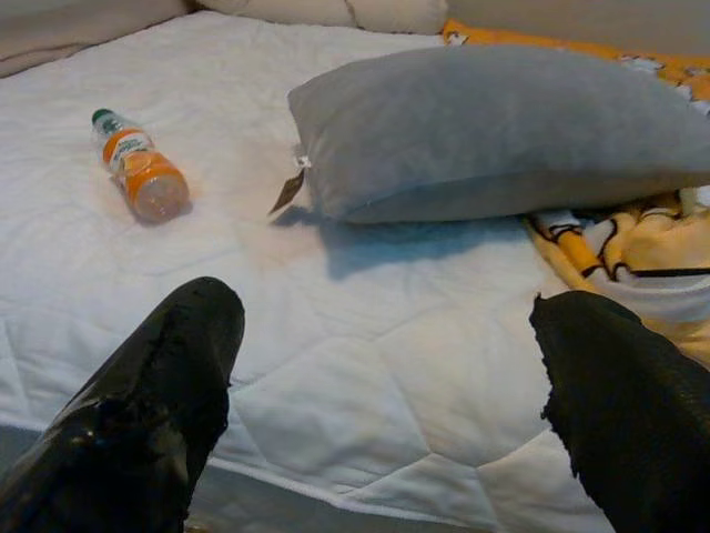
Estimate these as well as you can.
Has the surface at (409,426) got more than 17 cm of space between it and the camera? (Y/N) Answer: Y
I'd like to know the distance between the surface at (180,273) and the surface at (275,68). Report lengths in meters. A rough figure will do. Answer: 0.58 m
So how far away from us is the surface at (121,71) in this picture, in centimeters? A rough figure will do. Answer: 77 cm
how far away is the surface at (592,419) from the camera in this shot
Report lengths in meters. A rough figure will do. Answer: 0.08 m
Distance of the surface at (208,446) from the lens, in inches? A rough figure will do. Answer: 3 in
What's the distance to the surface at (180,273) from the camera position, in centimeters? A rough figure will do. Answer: 37 cm
